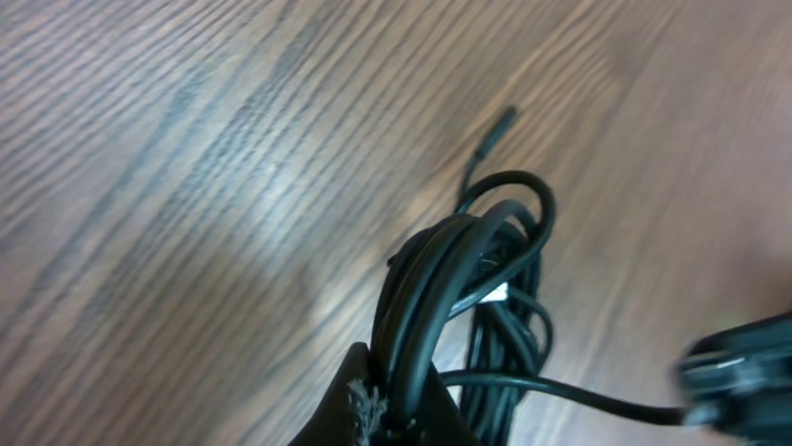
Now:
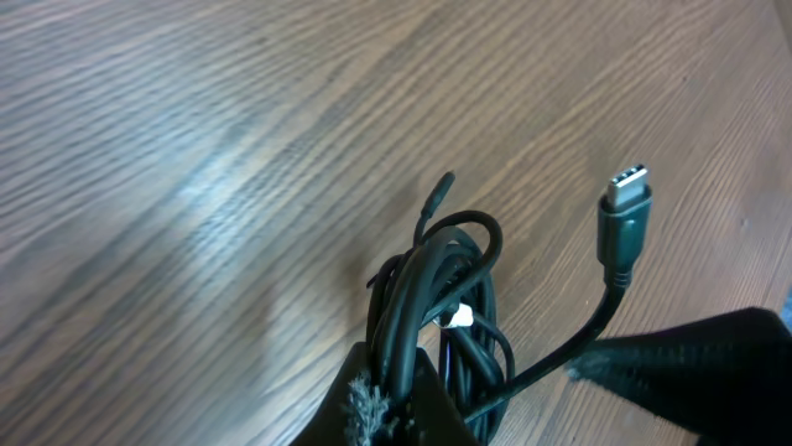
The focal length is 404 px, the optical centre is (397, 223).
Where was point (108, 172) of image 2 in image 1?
[52, 164]
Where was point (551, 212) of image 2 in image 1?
[570, 128]
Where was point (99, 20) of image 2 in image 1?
out of view
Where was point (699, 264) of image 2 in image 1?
[764, 161]
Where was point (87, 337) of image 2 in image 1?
[70, 336]
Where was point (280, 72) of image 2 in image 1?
[221, 20]
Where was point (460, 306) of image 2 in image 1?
moved
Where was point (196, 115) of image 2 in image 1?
[135, 86]
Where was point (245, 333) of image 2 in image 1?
[236, 310]
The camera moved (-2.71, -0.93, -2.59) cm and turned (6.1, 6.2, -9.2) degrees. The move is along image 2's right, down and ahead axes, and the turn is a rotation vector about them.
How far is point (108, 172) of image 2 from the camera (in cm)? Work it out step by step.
Same point in image 1: (52, 164)
Lens distortion: small
With the camera's turn undone = (52, 164) rotated by (-6.1, -6.2, 9.2) degrees = (-12, 141)
Parallax in x = -12 - 108 = -120 px
Pixels from centre = -12 - 397 = -409 px
Depth = (focal length × move right - pixels from centre × move ahead) / parallax = (404 × (-2.71) - (-409) × (-2.59)) / (-120) = (-1094.84 - 1059.31) / (-120) = -2154.15 / (-120) = 18.0 cm
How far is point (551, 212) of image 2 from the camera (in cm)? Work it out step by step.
Same point in image 1: (570, 128)
Lens distortion: small
With the camera's turn undone = (570, 128) rotated by (-6.1, -6.2, 9.2) degrees = (527, 199)
Parallax in x = 527 - 551 = -24 px
Pixels from centre = 527 - 397 = 130 px
Depth = (focal length × move right - pixels from centre × move ahead) / parallax = (404 × (-2.71) - 130 × (-2.59)) / (-24) = (-1094.84 - (-336.7)) / (-24) = -758.14 / (-24) = 31.6 cm
